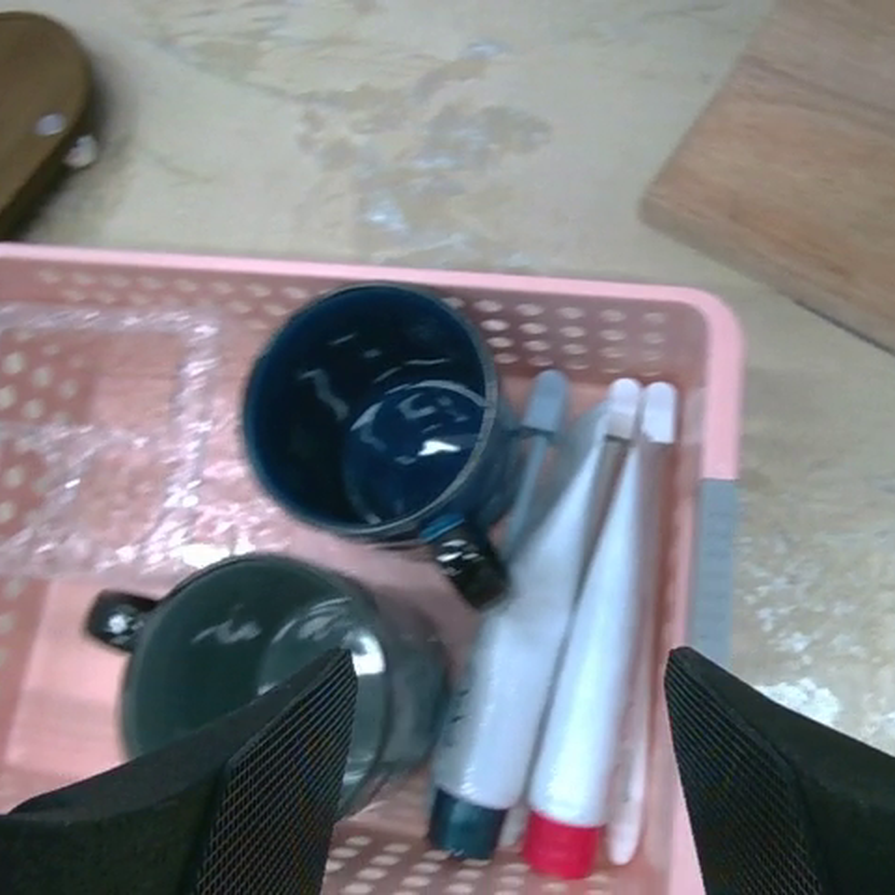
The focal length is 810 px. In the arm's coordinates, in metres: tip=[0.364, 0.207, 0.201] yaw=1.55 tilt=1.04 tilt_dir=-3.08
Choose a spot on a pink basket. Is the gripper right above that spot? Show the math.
Pink basket: pixel (66, 485)
Spot straight below the gripper: (568, 680)
Error right in the image ≈ -0.170 m
Error up in the image ≈ 0.065 m
Image right, in the arm's axes = (cos(yaw), sin(yaw)) = (cos(1.55), sin(1.55)) = (0.021, 1.000)
Image up, in the arm's axes = (-sin(yaw), cos(yaw)) = (-1.000, 0.021)
Move = error right × image right + error up × image up = -0.170 × (0.021, 1.000) + 0.065 × (-1.000, 0.021) = (-0.069, -0.169) m
New position = tip + move = (0.364, 0.207) + (-0.069, -0.169) = (0.295, 0.038) m
Length of the move = √((-0.069)² + (-0.169)²) = 0.183 m
Lined up (within 0.02 m)? 0.183 ≥ 0.02, so no
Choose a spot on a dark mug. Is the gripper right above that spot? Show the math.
Dark mug: pixel (263, 610)
Spot straight below the gripper: (568, 680)
Error right in the image ≈ -0.098 m
Error up in the image ≈ 0.022 m
Image right, in the arm's axes = (cos(yaw), sin(yaw)) = (cos(1.55), sin(1.55)) = (0.021, 1.000)
Image up, in the arm's axes = (-sin(yaw), cos(yaw)) = (-1.000, 0.021)
Move = error right × image right + error up × image up = -0.098 × (0.021, 1.000) + 0.022 × (-1.000, 0.021) = (-0.024, -0.098) m
New position = tip + move = (0.364, 0.207) + (-0.024, -0.098) = (0.340, 0.109) m
Length of the move = √((-0.024)² + (-0.098)²) = 0.101 m
Lined up (within 0.02 m)? 0.101 ≥ 0.02, so no
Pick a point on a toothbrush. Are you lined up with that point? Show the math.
Toothbrush: pixel (571, 778)
Spot straight below the gripper: (568, 680)
Error right in the image ≈ 0.001 m
Error up in the image ≈ -0.033 m
Image right, in the arm's axes = (cos(yaw), sin(yaw)) = (cos(1.55), sin(1.55)) = (0.021, 1.000)
Image up, in the arm's axes = (-sin(yaw), cos(yaw)) = (-1.000, 0.021)
Move = error right × image right + error up × image up = 0.001 × (0.021, 1.000) + (-0.033) × (-1.000, 0.021) = (0.033, 0.000) m
New position = tip + move = (0.364, 0.207) + (0.033, 0.000) = (0.397, 0.207) m
Length of the move = √(0.033² + 0.000²) = 0.033 m
Lined up (within 0.02 m)? 0.033 ≥ 0.02, so no
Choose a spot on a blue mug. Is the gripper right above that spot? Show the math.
Blue mug: pixel (379, 420)
Spot straight below the gripper: (568, 680)
Error right in the image ≈ -0.076 m
Error up in the image ≈ 0.104 m
Image right, in the arm's axes = (cos(yaw), sin(yaw)) = (cos(1.55), sin(1.55)) = (0.021, 1.000)
Image up, in the arm's axes = (-sin(yaw), cos(yaw)) = (-1.000, 0.021)
Move = error right × image right + error up × image up = -0.076 × (0.021, 1.000) + 0.104 × (-1.000, 0.021) = (-0.106, -0.074) m
New position = tip + move = (0.364, 0.207) + (-0.106, -0.074) = (0.258, 0.133) m
Length of the move = √((-0.106)² + (-0.074)²) = 0.129 m
Lined up (within 0.02 m)? 0.129 ≥ 0.02, so no
